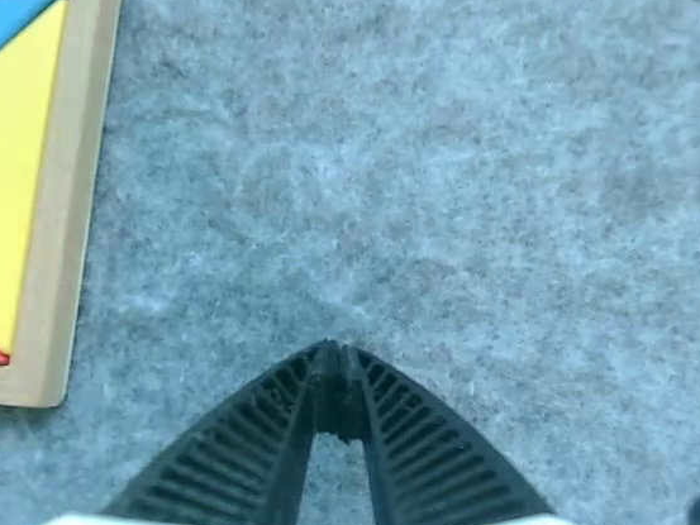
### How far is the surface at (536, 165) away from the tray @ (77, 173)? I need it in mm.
Straight line: 113mm.

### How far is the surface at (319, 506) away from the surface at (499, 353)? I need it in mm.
Straight line: 54mm.

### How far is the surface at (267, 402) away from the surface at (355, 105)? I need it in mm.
Straight line: 77mm.

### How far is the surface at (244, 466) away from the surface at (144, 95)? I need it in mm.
Straight line: 107mm.

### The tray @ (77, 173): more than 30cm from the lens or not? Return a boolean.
false

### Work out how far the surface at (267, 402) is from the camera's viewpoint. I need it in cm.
10.8cm.

